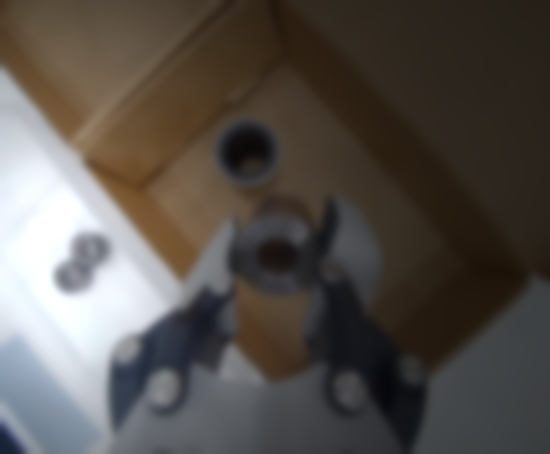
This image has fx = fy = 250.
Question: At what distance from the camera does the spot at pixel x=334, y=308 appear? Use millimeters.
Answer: 80 millimetres

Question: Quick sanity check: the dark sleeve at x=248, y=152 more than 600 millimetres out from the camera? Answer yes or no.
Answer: no

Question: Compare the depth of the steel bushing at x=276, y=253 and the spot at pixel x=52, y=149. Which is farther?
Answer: the spot at pixel x=52, y=149

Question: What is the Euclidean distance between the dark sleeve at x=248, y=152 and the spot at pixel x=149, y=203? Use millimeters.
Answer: 113 millimetres

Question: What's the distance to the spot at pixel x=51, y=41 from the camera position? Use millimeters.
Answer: 250 millimetres

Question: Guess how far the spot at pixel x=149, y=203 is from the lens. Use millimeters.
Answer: 244 millimetres

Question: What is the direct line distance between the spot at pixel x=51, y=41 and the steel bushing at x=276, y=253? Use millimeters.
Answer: 367 millimetres

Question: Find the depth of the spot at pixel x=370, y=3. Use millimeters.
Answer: 153 millimetres

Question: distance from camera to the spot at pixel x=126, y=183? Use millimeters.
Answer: 234 millimetres

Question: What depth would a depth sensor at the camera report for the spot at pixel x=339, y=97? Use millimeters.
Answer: 212 millimetres

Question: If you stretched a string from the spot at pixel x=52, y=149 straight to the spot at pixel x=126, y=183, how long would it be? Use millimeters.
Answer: 72 millimetres

